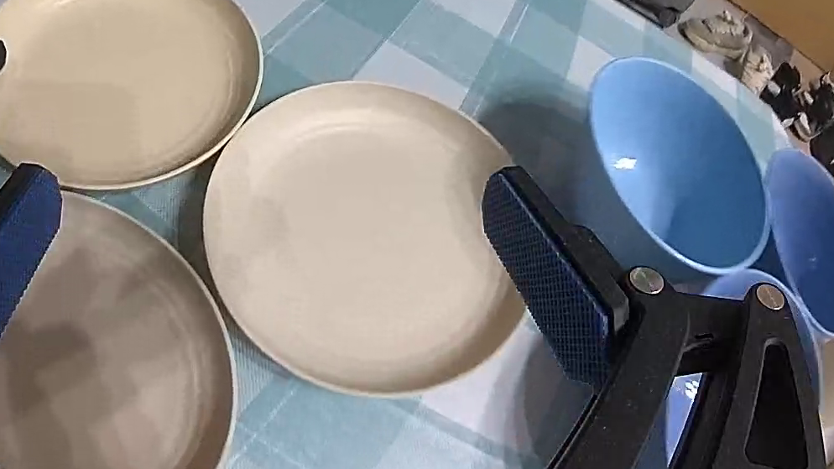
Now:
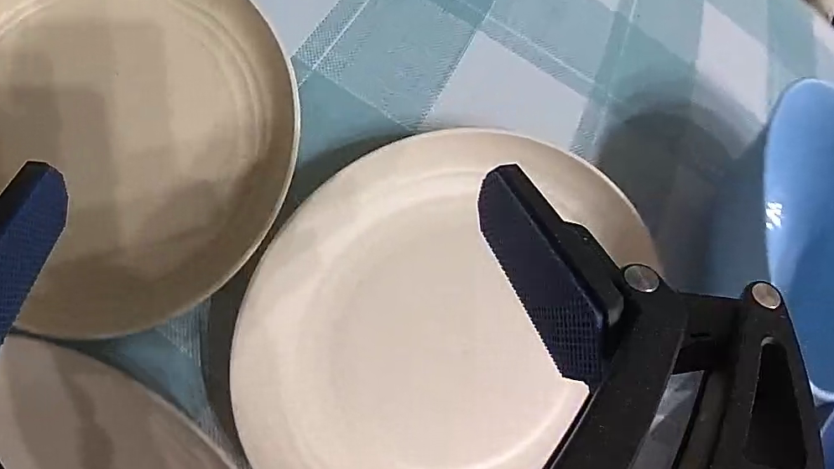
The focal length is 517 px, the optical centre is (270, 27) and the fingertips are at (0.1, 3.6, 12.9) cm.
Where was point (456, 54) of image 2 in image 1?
[369, 53]
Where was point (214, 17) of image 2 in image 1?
[204, 11]
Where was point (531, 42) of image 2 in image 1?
[426, 50]
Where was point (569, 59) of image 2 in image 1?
[455, 63]
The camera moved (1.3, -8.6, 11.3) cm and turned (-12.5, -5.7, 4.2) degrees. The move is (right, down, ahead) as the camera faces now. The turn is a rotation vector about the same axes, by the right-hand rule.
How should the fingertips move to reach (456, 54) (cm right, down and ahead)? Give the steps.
Same point in image 1: (369, 53)
Lens distortion: small
Corrected for the turn = (369, 53) rotated by (12.5, 5.7, -4.2) degrees = (423, -71)
Parallax in y = -71 - 54 = -125 px
Pixels from centre = -71 - 27 = -98 px
Depth = (focal length × move down - pixels from centre × move ahead) / parallax = (517 × (-8.6) - (-98) × 11.3) / (-125) = (-4446.2 - (-1107.4)) / (-125) = -3338.8 / (-125) = 26.7 cm
Right of the camera ≈ 10.1 cm
Down from the camera ≈ 1.5 cm
From the fingertips = (right, down, depth) - fingertips = (10.1, 1.5, 26.7) - (0.1, 3.6, 12.9) = (10.0, -2.1, 13.8) cm
Between the fingers? no
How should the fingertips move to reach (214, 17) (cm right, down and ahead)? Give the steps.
Same point in image 1: (204, 11)
Lens distortion: small
Corrected for the turn = (204, 11) rotated by (12.5, 5.7, -4.2) degrees = (250, -101)
Parallax in y = -101 - 17 = -118 px
Pixels from centre = -101 - 27 = -128 px
Depth = (focal length × move down - pixels from centre × move ahead) / parallax = (517 × (-8.6) - (-128) × 11.3) / (-118) = (-4446.2 - (-1446.4)) / (-118) = -2999.8 / (-118) = 25.4 cm
Right of the camera = (x - centre x) × depth / focal length = (214 - 270) × 25.4 / 517 = -2.8 cm
Down from the camera = (y - centre y) × depth / focal length = (17 - 27) × 25.4 / 517 = -0.5 cm
From the fingertips = (right, down, depth) - fingertips = (-2.8, -0.5, 25.4) - (0.1, 3.6, 12.9) = (-2.9, -4.1, 12.5) cm
Between the fingers? no
